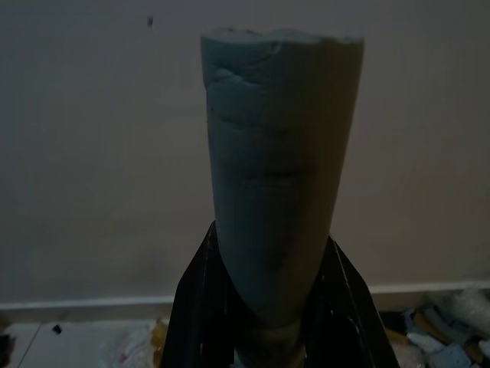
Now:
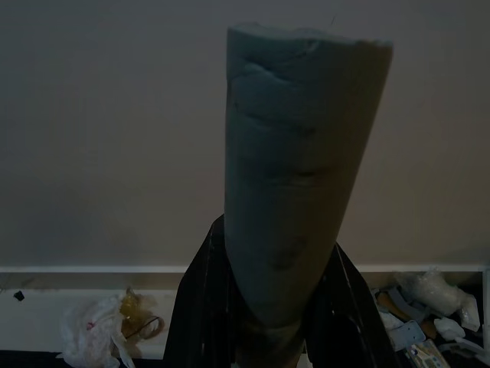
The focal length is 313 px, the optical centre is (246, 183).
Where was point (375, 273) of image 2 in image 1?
[408, 293]
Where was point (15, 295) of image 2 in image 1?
[53, 329]
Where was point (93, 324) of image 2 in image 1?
[126, 356]
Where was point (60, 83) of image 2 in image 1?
[91, 127]
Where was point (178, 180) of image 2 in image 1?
[201, 209]
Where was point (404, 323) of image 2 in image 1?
[446, 346]
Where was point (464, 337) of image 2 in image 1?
out of view
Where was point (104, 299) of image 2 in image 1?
[136, 330]
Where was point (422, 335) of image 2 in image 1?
[466, 359]
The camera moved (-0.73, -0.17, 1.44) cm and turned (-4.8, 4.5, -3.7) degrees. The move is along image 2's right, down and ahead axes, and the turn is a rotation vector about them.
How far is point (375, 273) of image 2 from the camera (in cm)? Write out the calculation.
Same point in image 1: (408, 293)
Lens distortion: small
With the camera's turn undone = (408, 293) rotated by (4.8, -4.5, 3.7) degrees = (368, 270)
Parallax in x = 368 - 375 = -7 px, too small to triangulate
Depth by eye ≈ 63.8 cm
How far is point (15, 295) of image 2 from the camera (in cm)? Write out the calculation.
Same point in image 1: (53, 329)
Lens distortion: small
With the camera's turn undone = (53, 329) rotated by (4.8, -4.5, 3.7) degrees = (16, 291)
Parallax in y = 291 - 295 = -4 px, too small to triangulate
Depth by eye ≈ 72.4 cm
